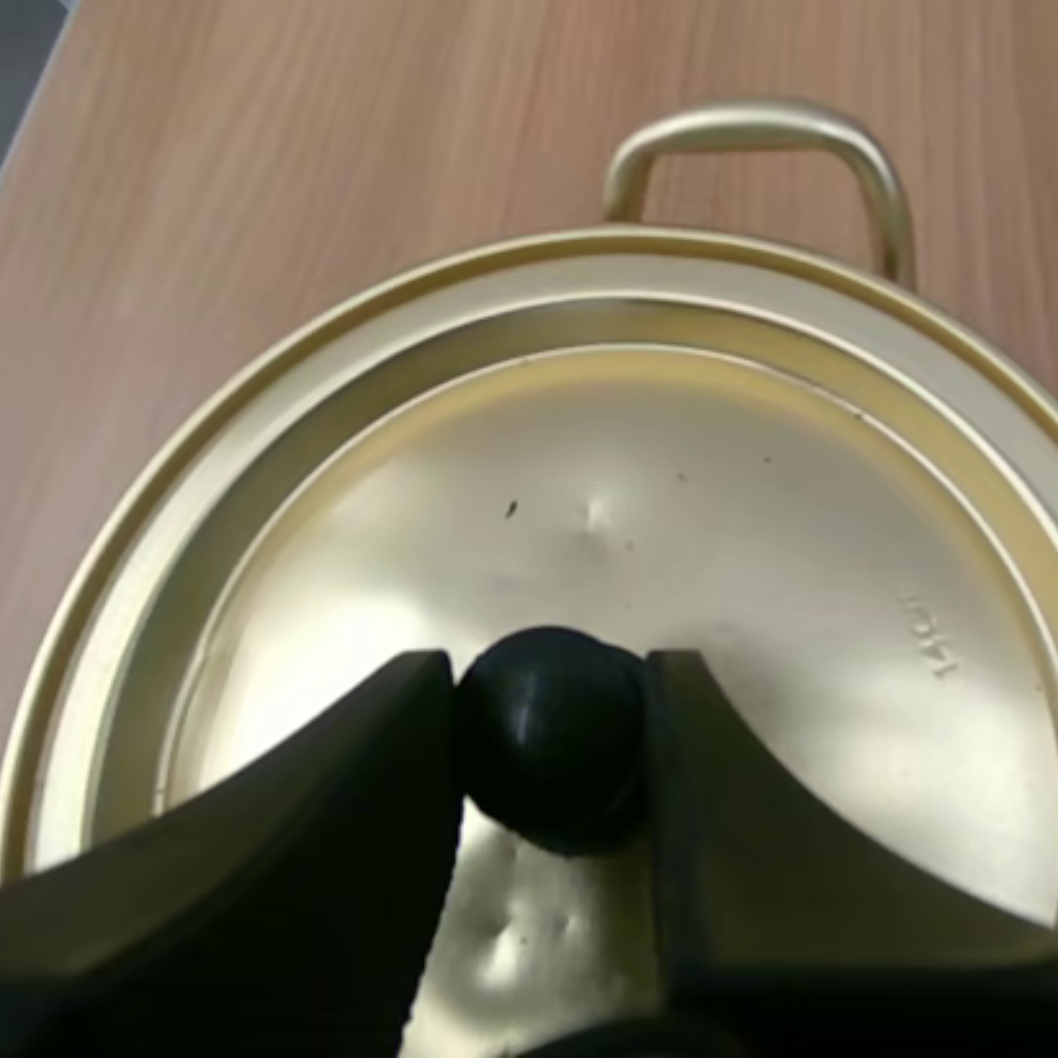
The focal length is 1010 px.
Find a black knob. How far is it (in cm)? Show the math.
Location: (552, 729)
Edge pixels: (550, 626), (550, 850)
Apparent size = 850 - 626 = 224 px
Actual size ≈ 2.7 cm
Distance from the camera = focal length × actual size / apparent size = 1010 × 2.7 / 224 = 12.2 cm
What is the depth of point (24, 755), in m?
0.144
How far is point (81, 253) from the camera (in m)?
0.296
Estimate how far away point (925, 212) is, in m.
0.255
